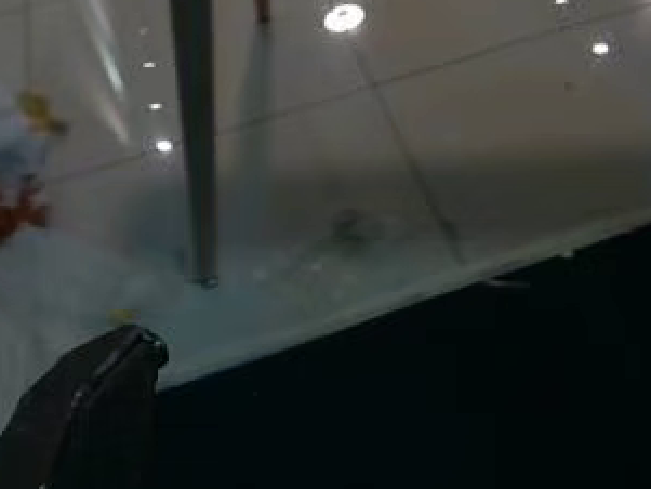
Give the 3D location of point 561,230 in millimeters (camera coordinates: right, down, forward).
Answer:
(280, -17, 1039)

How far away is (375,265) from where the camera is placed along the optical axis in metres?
1.052

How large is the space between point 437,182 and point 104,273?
43.3 centimetres

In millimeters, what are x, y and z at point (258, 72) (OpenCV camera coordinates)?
(-98, -257, 1324)

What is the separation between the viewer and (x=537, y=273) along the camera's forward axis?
39.48 inches

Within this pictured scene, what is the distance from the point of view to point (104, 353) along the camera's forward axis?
0.097m

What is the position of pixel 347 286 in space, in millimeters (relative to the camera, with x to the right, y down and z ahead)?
(27, 49, 1036)

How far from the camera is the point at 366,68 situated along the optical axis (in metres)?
1.291

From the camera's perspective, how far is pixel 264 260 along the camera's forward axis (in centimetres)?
108.5

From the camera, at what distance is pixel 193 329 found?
3.390ft

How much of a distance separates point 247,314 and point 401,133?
0.339 m

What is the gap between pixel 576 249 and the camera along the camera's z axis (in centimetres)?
101.5

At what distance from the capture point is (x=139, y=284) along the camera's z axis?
1092mm

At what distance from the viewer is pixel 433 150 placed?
3.801ft
